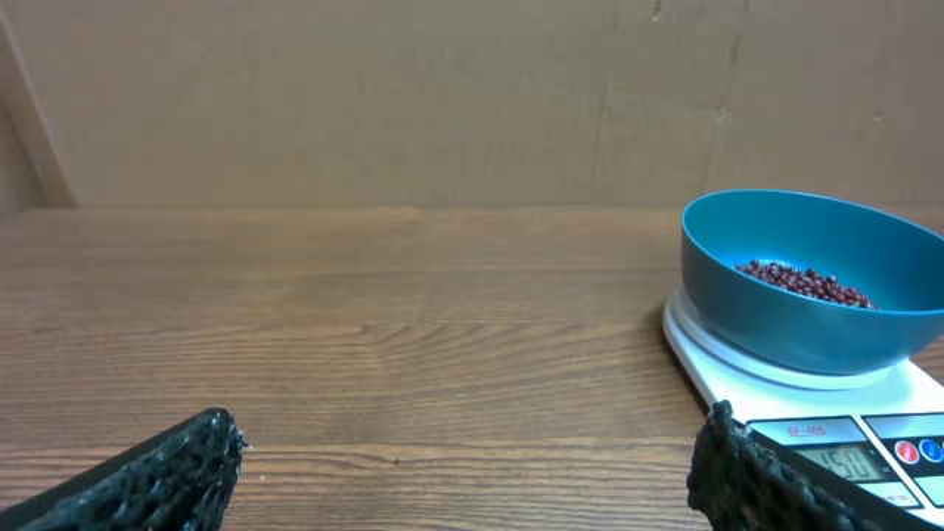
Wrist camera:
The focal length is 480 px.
sideways move to the display: 210 mm right
tool tip to the white scale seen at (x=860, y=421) along axis: 145 mm
forward TCP travel left to the blue bowl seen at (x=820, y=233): 279 mm
the display camera distance: 266 mm
Wrist image vertical direction from the tool axis for the display: Down
